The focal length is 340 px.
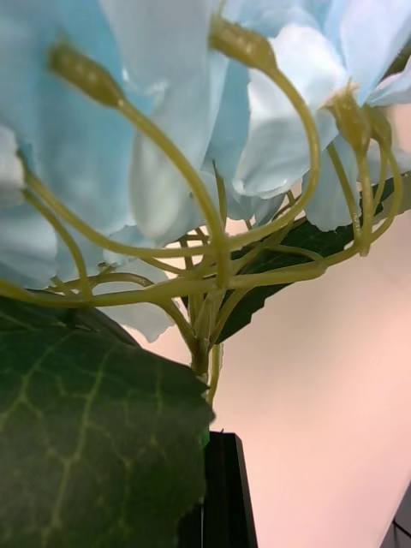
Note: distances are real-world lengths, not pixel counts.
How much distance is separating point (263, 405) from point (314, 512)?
137mm

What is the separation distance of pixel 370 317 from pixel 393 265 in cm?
7.3

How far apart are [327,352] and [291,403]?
7.3 cm

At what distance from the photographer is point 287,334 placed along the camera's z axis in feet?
1.260

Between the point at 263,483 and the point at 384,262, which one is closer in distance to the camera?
the point at 263,483

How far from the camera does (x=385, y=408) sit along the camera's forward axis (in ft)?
1.319

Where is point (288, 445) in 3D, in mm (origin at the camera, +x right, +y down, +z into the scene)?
(95, 193, 375)

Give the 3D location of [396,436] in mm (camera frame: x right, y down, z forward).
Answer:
(233, 197, 402)

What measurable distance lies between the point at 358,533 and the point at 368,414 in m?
0.133

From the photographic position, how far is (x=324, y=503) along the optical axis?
0.378 meters

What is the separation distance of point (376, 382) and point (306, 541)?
0.641 ft

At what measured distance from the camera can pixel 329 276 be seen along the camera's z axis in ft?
1.310

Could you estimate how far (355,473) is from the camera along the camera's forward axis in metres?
0.388

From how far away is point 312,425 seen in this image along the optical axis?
1.254 ft

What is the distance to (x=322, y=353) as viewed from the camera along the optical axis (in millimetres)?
391

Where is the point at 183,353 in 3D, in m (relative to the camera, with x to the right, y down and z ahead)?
(-0.021, 0.085, 0.360)

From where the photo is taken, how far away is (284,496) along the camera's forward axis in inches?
14.56

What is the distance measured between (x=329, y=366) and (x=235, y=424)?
12.8 cm

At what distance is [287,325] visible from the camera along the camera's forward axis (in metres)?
0.385
